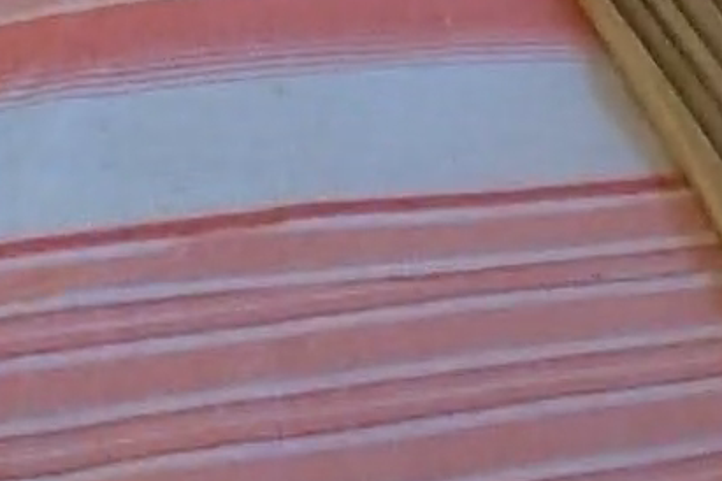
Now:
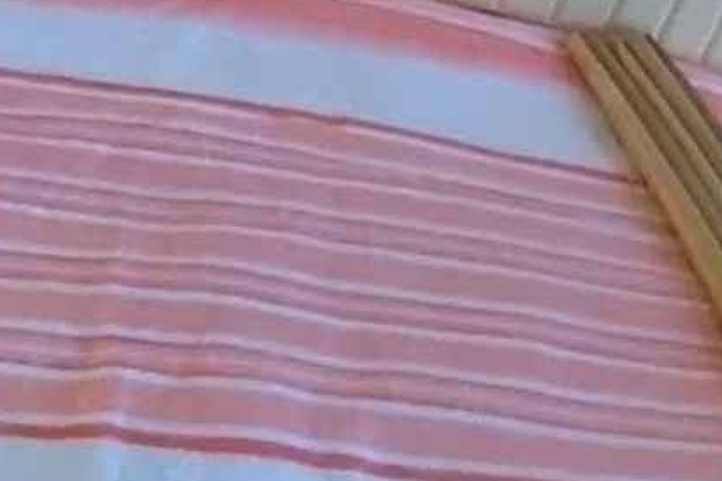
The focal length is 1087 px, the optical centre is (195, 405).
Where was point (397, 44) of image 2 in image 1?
[335, 43]
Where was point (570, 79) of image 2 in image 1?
[570, 31]
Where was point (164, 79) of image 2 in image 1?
[31, 218]
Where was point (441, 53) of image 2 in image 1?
[395, 40]
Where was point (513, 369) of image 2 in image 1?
out of view
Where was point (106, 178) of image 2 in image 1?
out of view
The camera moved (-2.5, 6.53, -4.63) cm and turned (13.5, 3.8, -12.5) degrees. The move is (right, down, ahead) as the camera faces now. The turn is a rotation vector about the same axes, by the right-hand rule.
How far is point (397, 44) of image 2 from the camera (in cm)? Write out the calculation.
Same point in image 1: (335, 43)
Lens distortion: too large to triangulate
Depth ≈ 22.3 cm
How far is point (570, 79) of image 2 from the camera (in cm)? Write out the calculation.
Same point in image 1: (570, 31)
Lens distortion: too large to triangulate
Depth ≈ 23.0 cm
